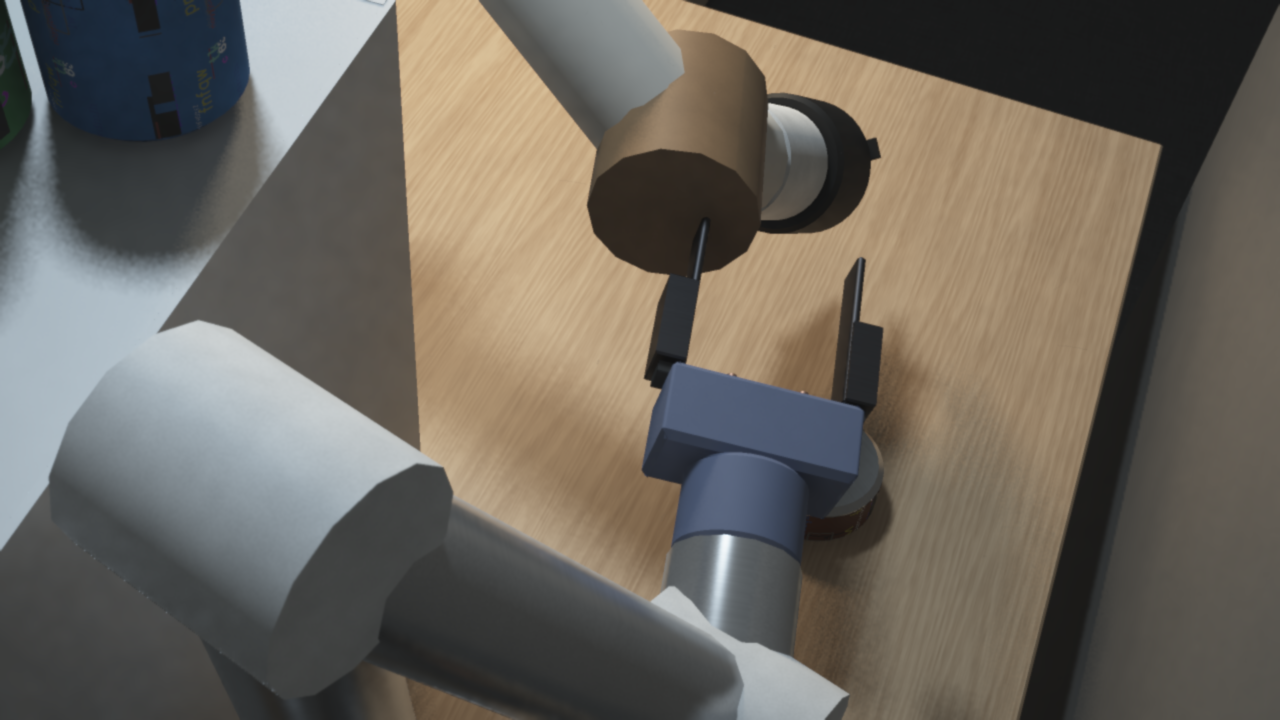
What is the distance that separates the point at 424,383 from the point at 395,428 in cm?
16.0

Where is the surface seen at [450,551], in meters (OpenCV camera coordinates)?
(-0.058, 0.059, 0.464)

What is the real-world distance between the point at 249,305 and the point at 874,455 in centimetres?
47.1

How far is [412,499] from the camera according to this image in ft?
1.400

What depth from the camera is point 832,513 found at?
3.032 feet

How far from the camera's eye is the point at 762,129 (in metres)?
0.771

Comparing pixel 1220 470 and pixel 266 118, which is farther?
pixel 1220 470

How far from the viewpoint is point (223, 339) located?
440 millimetres

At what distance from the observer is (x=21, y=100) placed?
582 mm

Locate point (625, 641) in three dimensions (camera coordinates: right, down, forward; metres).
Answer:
(-0.005, 0.099, 0.532)

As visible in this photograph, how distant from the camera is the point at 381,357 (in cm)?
78.9

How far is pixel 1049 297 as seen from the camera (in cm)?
110.6

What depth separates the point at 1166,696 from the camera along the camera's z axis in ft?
2.282

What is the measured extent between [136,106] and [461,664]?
0.253 m

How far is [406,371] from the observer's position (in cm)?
84.0

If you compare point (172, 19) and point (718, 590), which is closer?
point (172, 19)

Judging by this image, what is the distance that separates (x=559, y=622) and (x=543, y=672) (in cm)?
1.7

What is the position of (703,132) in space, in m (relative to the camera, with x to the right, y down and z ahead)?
(0.031, -0.109, 0.725)

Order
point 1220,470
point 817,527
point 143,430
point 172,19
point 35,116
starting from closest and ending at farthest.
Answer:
point 143,430 → point 172,19 → point 35,116 → point 1220,470 → point 817,527

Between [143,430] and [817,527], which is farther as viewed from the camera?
[817,527]

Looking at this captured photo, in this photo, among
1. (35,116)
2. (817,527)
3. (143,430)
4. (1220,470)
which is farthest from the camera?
(817,527)

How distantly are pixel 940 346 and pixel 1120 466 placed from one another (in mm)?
169

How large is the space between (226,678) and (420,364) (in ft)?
1.780
